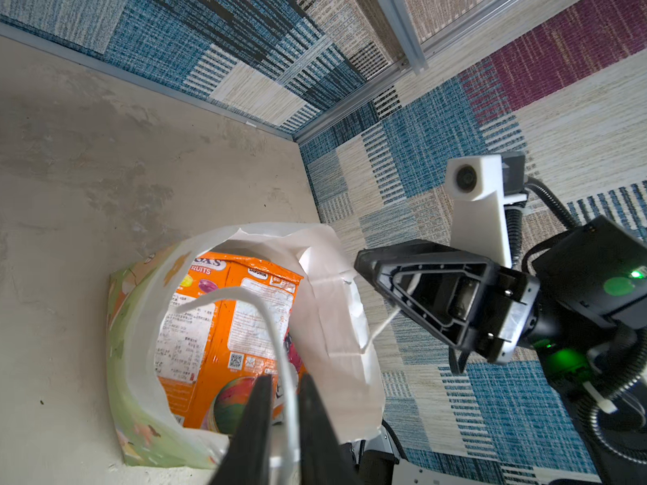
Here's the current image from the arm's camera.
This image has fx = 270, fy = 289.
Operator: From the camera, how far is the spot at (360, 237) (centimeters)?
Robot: 82.9 cm
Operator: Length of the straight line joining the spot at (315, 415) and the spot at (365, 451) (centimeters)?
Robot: 1.4 cm
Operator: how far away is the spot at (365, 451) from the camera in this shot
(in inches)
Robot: 2.7 in
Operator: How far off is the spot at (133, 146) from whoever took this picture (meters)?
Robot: 0.387 m
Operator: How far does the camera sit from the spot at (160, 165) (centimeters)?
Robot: 42.0 cm
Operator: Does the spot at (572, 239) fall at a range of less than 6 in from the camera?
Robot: Nope
